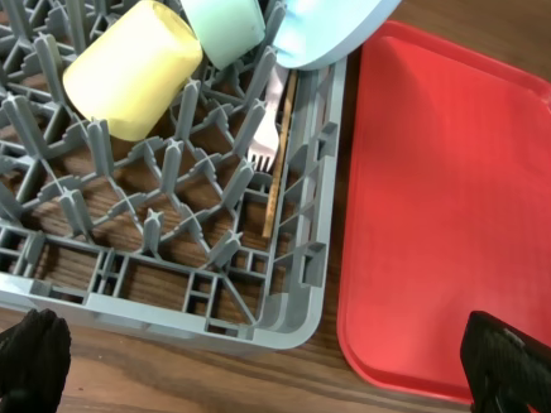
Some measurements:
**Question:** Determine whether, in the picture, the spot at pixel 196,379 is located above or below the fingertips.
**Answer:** below

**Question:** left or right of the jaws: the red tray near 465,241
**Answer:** right

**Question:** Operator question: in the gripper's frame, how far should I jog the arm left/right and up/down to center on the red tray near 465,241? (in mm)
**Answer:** right 209 millimetres, down 166 millimetres

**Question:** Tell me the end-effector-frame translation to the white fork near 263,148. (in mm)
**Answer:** left 2 millimetres, down 54 millimetres, forward 265 millimetres

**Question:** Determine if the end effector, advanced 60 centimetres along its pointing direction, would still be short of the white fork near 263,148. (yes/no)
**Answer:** no

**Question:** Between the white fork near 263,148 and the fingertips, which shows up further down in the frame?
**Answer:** the fingertips

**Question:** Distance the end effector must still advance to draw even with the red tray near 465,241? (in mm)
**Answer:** 289 millimetres

